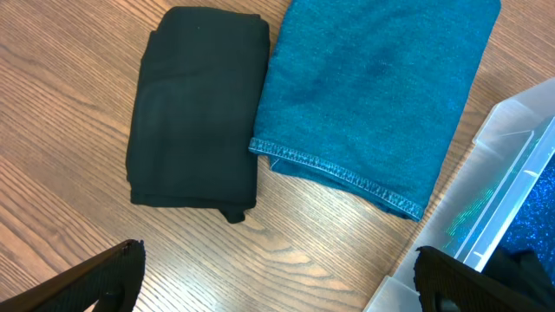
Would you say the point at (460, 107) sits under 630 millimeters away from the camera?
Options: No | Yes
Yes
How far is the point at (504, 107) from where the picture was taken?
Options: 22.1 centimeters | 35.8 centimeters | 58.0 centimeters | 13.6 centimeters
35.8 centimeters
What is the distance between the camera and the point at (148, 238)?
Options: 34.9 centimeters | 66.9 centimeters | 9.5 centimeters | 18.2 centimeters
34.9 centimeters
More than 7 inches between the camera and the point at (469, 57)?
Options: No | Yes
Yes
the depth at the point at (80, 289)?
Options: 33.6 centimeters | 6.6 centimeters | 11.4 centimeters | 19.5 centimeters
6.6 centimeters
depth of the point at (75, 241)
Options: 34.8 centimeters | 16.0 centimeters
34.8 centimeters
